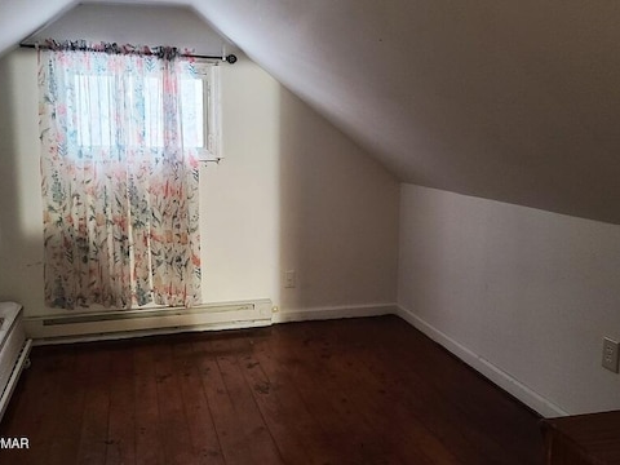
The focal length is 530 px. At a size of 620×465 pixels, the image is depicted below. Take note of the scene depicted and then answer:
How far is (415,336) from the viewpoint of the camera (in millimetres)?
3368

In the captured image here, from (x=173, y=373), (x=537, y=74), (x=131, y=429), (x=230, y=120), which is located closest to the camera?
(x=537, y=74)

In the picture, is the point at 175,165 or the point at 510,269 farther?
the point at 175,165

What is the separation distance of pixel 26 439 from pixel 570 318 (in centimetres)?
230

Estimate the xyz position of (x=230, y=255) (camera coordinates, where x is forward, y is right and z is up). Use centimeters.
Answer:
(341, -52, -15)

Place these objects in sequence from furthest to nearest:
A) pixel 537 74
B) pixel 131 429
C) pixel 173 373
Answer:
pixel 173 373, pixel 131 429, pixel 537 74

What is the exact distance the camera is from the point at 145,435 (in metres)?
2.20

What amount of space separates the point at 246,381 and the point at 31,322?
4.48ft

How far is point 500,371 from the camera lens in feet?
8.74

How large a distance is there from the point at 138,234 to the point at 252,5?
152 cm

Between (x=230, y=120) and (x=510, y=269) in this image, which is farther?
(x=230, y=120)

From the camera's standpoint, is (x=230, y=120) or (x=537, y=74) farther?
(x=230, y=120)

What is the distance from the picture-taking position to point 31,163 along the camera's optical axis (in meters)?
2.98

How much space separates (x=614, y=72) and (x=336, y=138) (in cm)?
238

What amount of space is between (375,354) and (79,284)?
177 cm

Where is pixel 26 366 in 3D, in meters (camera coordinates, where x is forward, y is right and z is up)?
(2.80, -1.52, -0.71)

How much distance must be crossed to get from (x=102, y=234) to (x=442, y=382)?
6.74ft

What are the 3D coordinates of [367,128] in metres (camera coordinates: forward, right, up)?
(2.92, 0.32, 0.57)

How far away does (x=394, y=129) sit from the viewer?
8.52ft

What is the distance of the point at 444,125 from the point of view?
6.95 ft

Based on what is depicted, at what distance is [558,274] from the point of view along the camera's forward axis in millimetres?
2269

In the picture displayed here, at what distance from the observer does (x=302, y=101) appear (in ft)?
11.1

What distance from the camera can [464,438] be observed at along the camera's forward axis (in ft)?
7.19
